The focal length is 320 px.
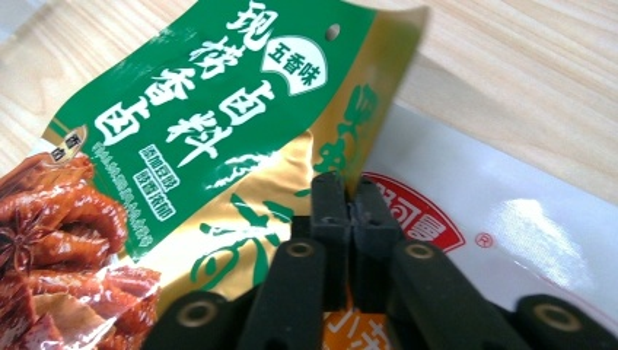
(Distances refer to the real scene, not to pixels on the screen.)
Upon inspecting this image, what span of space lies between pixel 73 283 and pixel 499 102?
18.2 centimetres

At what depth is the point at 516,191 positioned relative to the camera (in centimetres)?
12.4

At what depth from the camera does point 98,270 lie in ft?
0.38

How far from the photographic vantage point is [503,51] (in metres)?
0.14

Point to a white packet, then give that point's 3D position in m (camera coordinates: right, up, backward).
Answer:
(497, 212), at (0.074, -0.015, -0.123)

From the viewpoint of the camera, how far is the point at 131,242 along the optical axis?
0.390 feet

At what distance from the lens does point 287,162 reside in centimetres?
10.2

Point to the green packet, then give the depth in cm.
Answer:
[181, 123], 13.7 cm

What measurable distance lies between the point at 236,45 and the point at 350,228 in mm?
116

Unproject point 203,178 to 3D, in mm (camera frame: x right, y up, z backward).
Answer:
(-41, -1, -124)

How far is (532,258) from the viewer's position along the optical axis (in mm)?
117

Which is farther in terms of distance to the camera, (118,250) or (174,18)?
(174,18)

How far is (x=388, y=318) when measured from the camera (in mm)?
71

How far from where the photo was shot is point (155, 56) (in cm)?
16.2

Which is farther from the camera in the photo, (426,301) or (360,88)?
(360,88)

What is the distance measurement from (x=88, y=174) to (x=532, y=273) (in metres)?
0.18

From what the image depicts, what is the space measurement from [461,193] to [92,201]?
0.15 meters

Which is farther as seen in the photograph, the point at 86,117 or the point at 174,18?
the point at 174,18

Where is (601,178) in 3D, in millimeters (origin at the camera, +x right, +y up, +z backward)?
(112, -1, -120)
